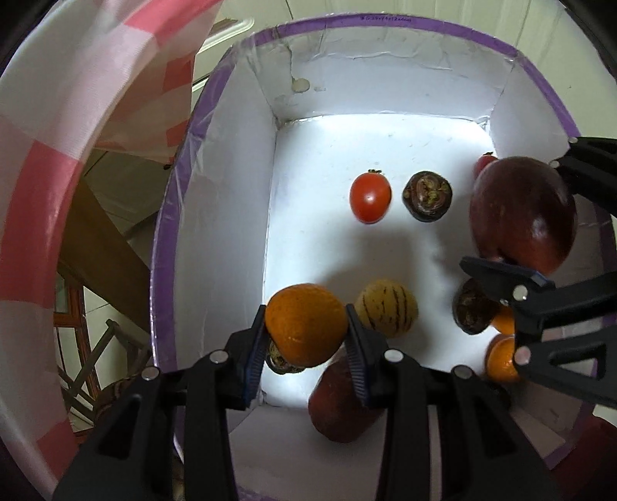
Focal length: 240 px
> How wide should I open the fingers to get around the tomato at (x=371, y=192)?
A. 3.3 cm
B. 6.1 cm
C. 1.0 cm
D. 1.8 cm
A.
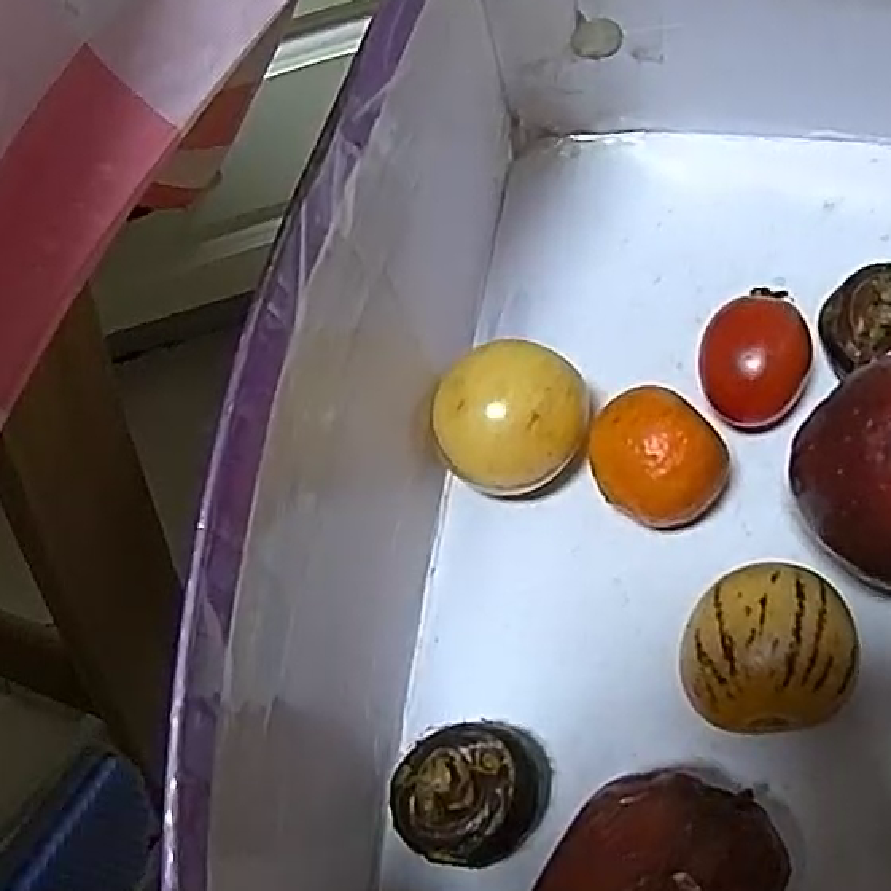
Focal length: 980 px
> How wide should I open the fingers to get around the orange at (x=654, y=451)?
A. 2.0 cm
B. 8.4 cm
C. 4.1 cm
C.
